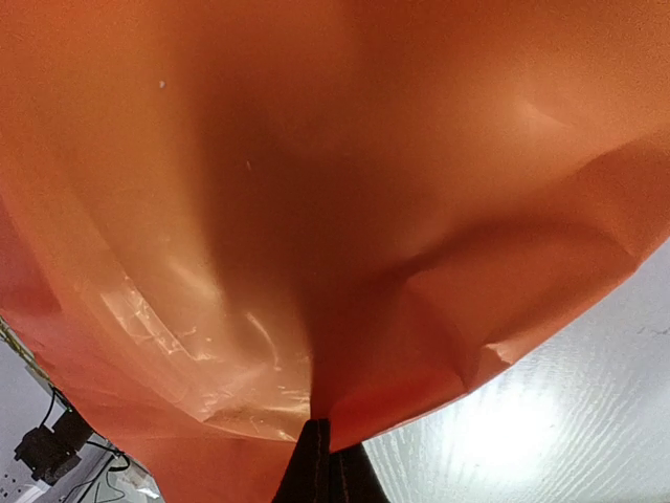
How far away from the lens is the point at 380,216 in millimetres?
65

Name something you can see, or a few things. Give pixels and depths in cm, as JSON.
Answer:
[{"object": "paper", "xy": [314, 210], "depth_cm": 6.8}]

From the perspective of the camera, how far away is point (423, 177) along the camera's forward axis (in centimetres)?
5.8

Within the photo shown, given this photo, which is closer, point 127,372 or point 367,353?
point 367,353

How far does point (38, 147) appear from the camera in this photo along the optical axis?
7.8cm

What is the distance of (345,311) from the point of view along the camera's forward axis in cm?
7.9

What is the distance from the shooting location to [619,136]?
43 millimetres

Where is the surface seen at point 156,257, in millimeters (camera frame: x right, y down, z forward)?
(-46, 1, 90)

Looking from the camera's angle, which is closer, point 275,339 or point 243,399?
point 275,339

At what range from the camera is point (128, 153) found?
0.073 metres

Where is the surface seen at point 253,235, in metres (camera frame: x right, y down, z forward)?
(-0.016, -0.004, 0.075)

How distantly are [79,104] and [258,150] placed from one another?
51 millimetres

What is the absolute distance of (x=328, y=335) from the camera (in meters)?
0.084

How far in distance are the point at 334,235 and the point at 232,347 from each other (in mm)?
51

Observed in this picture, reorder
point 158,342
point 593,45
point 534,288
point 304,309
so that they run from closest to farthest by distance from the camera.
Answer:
point 593,45, point 534,288, point 304,309, point 158,342

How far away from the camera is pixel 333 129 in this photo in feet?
0.192

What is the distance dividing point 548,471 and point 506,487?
2.4cm
